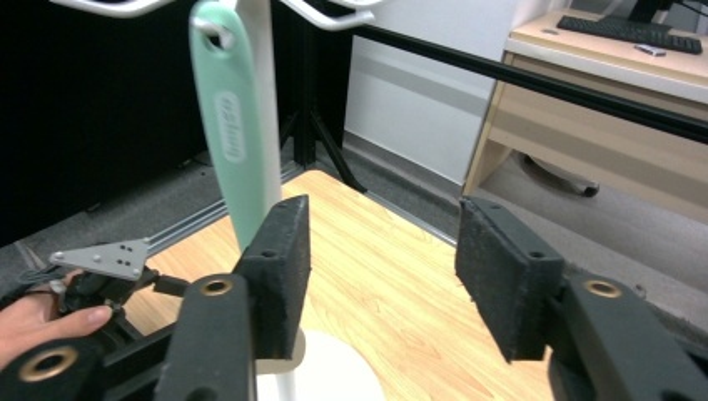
**Question:** Depth reading at the point at (x=239, y=82)?
**Answer:** approximately 10.0 cm

**Question:** Depth estimate for the point at (x=104, y=72), please.
**Answer:** approximately 115.3 cm

**Question:** Find the distance between the point at (x=104, y=72) and the point at (x=286, y=147).
**Answer:** approximately 89.3 cm

**Question:** Estimate the extra distance from the camera to the point at (x=286, y=147) compared with the point at (x=616, y=50).
**Answer:** approximately 80.5 cm

**Question:** Tell me the distance between the camera and the point at (x=536, y=383).
**Answer:** approximately 44.3 cm

